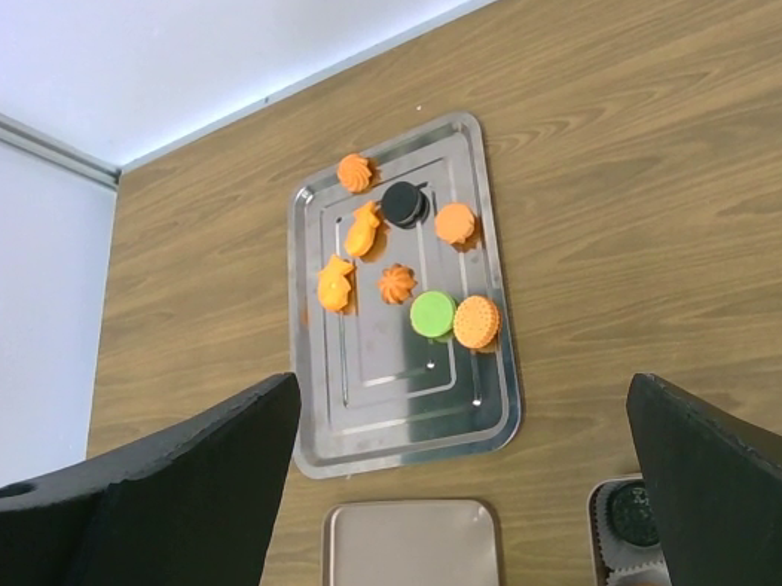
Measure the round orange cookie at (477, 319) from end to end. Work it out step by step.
Real size ≈ 4.7 cm
Edge pixels: (477, 296), (477, 348)
Apparent size = 348 - 296 = 52 px
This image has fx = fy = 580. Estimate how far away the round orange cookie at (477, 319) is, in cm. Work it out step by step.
Depth = focal length * real size / apparent size = 580 * 4.7 / 52 = 52.4 cm
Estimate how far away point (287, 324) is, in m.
0.665
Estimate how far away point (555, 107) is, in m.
0.556
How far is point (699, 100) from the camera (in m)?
0.489
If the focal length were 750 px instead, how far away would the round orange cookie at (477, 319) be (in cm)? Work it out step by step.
Depth = focal length * real size / apparent size = 750 * 4.7 / 52 = 67.8 cm
